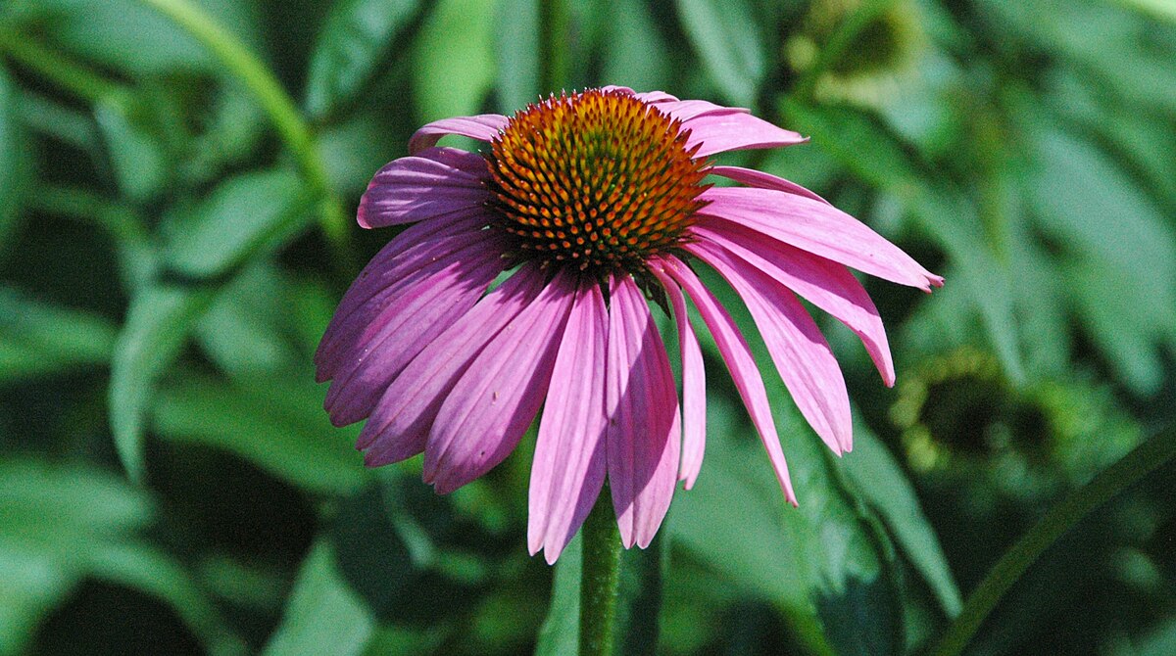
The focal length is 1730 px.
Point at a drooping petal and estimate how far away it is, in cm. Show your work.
Location: (571, 432)
Edge pixels: (551, 561), (593, 281)
Span in pixels = sqrt((593 - 551)^2 + (561 - 281)^2) = 283 px
True span: about 3.7 cm
Depth = focal length * true span / span in pixels = 1730 * 3.7 / 283 = 22.6 cm
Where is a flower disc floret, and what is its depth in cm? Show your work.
Location: (594, 181)
Edge pixels: (490, 176), (707, 186)
Span in pixels = sqrt((707 - 490)^2 + (186 - 176)^2) = 217 px
True span: about 3.3 cm
Depth = focal length * true span / span in pixels = 1730 * 3.3 / 217 = 26.3 cm
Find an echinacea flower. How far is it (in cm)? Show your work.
Location: (588, 304)
Edge pixels: (316, 355), (907, 257)
Span in pixels = sqrt((907 - 316)^2 + (355 - 257)^2) = 599 px
True span: about 8.6 cm
Depth = focal length * true span / span in pixels = 1730 * 8.6 / 599 = 24.8 cm
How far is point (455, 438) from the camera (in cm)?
22.9
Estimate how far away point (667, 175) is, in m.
0.26
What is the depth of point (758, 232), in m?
0.26
